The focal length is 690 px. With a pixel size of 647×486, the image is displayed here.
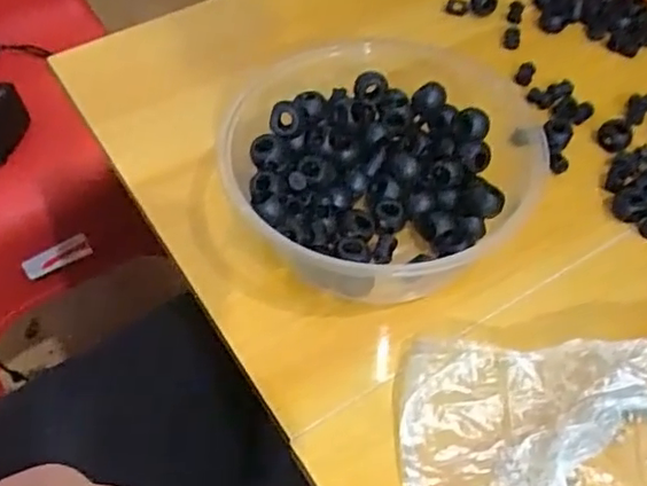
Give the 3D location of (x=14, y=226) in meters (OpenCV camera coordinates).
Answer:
(-0.274, -0.015, 0.610)

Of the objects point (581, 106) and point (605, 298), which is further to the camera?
point (581, 106)

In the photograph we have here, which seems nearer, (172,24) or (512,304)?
(512,304)

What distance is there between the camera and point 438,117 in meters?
0.35

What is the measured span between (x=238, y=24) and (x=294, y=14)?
3.7cm

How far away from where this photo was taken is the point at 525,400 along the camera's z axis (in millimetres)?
287

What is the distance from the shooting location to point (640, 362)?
10.95 inches

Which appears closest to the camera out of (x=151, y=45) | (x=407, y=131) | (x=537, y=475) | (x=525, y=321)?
(x=537, y=475)

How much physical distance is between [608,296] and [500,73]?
0.514 feet

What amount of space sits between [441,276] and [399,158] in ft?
0.22

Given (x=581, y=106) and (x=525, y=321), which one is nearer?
(x=525, y=321)

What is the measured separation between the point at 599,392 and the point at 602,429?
0.01 metres

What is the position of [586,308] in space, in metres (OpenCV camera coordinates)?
(0.124, 0.031, 0.323)

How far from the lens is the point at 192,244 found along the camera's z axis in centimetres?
34.6

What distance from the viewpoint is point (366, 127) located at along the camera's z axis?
0.35m

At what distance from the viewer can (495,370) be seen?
0.29m

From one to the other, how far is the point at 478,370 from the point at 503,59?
218mm

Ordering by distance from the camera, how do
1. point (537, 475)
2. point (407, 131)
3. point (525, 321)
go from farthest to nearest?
point (407, 131), point (525, 321), point (537, 475)

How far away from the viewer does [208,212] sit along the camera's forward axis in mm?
357

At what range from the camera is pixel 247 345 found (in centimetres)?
31.1

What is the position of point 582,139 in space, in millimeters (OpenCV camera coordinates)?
(145, -58, 385)

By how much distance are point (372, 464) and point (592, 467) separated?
0.09 m

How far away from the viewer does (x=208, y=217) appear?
1.167 feet
